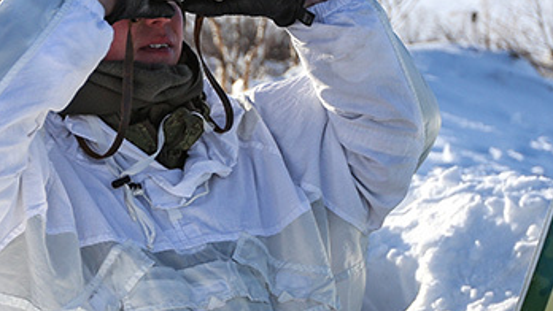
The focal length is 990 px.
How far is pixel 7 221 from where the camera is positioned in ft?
5.41

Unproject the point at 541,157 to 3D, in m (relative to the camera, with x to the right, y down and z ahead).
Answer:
(1.67, 0.02, 6.30)

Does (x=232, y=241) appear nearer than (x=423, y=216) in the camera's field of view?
Yes

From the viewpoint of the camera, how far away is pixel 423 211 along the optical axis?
318cm

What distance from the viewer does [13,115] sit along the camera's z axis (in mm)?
1528

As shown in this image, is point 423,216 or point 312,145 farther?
point 423,216

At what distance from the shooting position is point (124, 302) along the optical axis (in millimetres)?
1681

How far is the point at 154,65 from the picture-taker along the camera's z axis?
6.15ft

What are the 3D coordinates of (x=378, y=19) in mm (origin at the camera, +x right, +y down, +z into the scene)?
(196, -260, 1922)

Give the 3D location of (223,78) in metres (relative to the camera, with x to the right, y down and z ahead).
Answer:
(-0.46, -0.66, 8.58)

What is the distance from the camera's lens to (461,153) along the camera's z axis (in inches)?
196

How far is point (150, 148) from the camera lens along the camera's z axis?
6.08 ft

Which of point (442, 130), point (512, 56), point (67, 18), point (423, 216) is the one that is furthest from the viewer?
point (512, 56)

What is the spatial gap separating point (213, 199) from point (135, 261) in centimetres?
23

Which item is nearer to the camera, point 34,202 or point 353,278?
point 34,202

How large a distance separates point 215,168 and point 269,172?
13 cm

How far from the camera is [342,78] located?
1944mm

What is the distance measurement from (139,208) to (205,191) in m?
0.14

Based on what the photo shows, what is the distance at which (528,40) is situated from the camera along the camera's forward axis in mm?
14641

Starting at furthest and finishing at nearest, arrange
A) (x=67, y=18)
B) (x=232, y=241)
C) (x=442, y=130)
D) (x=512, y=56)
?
1. (x=512, y=56)
2. (x=442, y=130)
3. (x=232, y=241)
4. (x=67, y=18)

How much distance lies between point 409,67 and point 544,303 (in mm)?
570

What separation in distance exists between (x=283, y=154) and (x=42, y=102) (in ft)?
2.02

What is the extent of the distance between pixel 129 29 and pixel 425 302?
1166 mm
